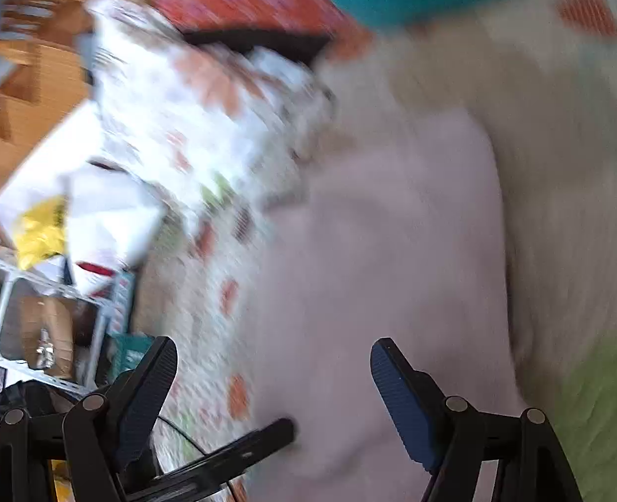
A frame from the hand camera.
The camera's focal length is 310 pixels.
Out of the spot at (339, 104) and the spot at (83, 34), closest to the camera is the spot at (339, 104).
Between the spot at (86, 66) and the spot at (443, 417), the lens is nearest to the spot at (443, 417).
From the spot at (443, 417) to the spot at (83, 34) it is 81.8 centimeters.
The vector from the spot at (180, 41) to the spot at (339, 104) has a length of 28.1 centimeters.
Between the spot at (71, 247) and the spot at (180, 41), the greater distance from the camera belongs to the spot at (71, 247).
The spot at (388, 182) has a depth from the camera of 20.4 centimeters.
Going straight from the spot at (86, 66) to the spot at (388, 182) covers 70.0 centimeters.
